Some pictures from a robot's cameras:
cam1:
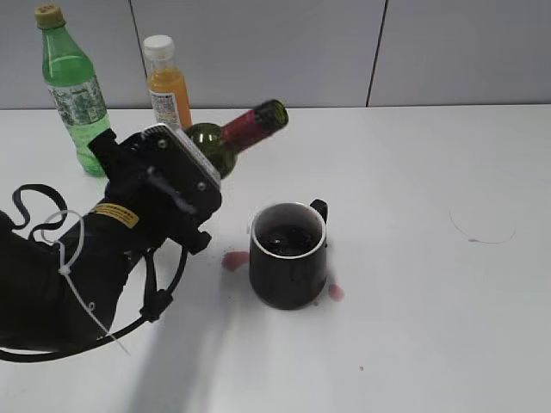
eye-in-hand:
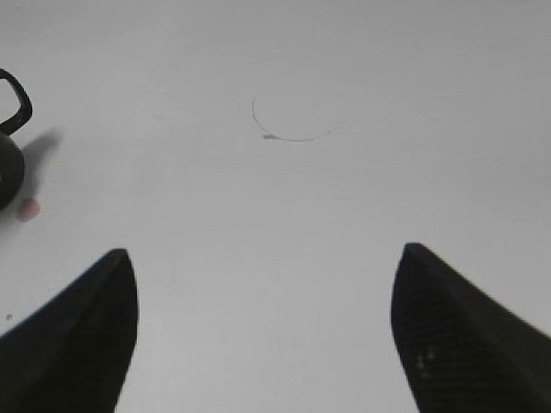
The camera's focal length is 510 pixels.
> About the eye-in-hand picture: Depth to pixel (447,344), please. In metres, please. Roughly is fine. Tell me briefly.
Close to 0.09 m.
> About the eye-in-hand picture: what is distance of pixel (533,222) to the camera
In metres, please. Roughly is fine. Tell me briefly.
0.37 m from the camera.
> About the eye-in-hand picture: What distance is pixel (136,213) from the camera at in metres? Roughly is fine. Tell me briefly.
Around 0.39 m.
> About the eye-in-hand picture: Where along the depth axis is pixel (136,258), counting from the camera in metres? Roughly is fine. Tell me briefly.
The depth is 0.37 m.
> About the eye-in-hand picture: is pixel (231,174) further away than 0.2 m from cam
yes
